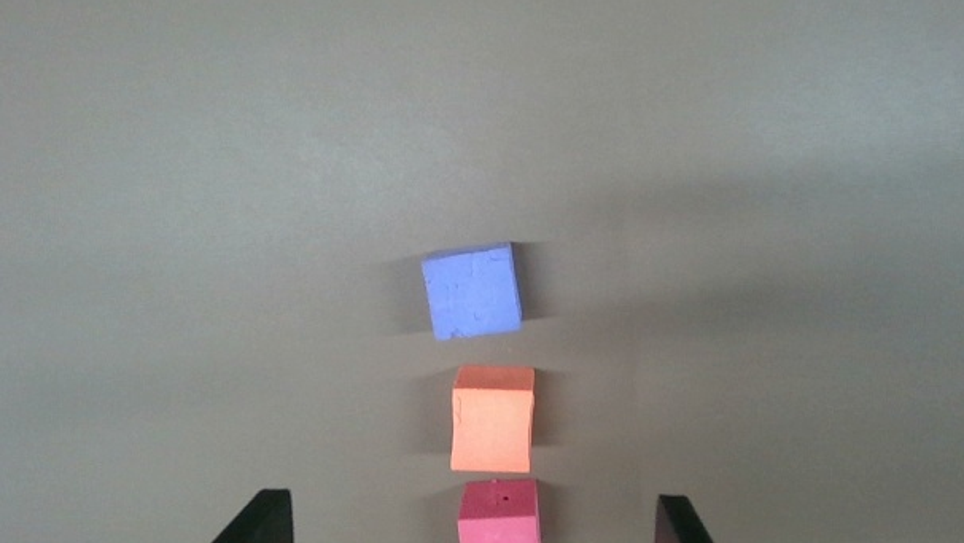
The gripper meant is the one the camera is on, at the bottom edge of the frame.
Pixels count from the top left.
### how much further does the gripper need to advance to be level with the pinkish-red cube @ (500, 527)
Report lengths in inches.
That'd be 11.5 inches.

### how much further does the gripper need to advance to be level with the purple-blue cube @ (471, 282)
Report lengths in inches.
That'd be 10.8 inches.

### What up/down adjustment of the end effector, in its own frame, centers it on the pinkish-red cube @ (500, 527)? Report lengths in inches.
The gripper should go 5.5 inches down.

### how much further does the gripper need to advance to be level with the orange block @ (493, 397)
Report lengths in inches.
That'd be 11.1 inches.

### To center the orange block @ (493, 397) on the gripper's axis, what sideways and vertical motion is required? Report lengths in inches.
The gripper should go 0.2 inches left and 1.4 inches down.

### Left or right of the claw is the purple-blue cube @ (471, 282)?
Left!

